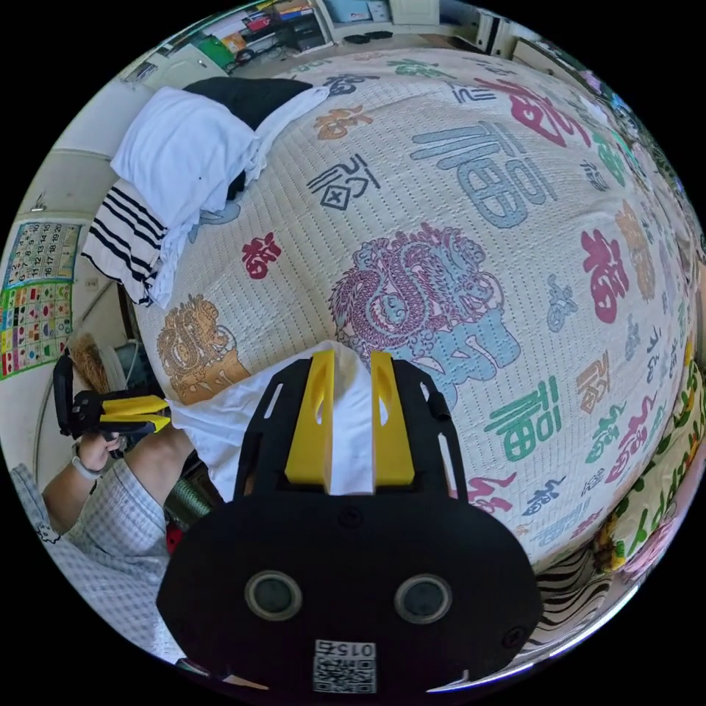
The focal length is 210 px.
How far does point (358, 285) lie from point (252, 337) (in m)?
0.14

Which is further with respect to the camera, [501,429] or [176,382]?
[176,382]

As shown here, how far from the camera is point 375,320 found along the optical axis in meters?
0.20

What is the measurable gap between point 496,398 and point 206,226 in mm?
438

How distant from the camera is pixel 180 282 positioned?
236mm

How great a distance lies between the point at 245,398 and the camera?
24.5cm

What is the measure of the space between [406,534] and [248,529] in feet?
0.14

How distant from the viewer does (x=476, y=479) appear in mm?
219

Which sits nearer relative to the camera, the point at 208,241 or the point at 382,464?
the point at 382,464

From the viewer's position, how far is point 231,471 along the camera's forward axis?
0.949 ft

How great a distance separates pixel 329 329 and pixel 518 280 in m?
0.21

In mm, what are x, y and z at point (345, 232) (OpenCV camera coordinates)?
(-9, -128, 187)

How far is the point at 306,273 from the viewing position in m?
0.20

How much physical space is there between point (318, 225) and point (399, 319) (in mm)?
131

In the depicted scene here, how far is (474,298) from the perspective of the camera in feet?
0.59

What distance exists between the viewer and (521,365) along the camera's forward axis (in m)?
0.18

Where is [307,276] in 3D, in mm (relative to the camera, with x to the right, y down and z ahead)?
(-50, -86, 203)

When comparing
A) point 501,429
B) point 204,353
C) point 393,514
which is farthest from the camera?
point 204,353

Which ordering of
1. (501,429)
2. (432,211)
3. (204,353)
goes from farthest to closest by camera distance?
(204,353)
(501,429)
(432,211)

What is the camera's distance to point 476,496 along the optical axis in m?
0.22

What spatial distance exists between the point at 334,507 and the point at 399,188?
0.829ft

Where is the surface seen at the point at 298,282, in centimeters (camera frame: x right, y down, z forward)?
(-6.0, -8.0, 20.6)
